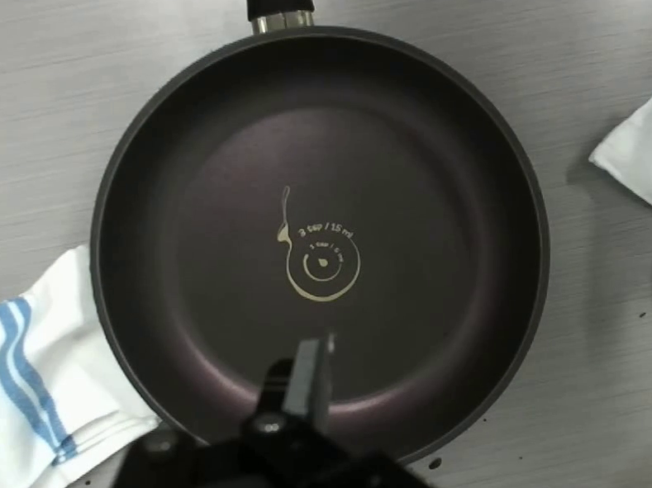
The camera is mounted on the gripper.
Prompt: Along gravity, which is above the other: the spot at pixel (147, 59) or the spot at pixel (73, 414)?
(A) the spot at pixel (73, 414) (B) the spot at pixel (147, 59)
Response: (A) the spot at pixel (73, 414)

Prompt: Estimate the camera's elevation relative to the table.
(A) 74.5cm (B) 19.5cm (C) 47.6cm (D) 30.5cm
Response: (C) 47.6cm

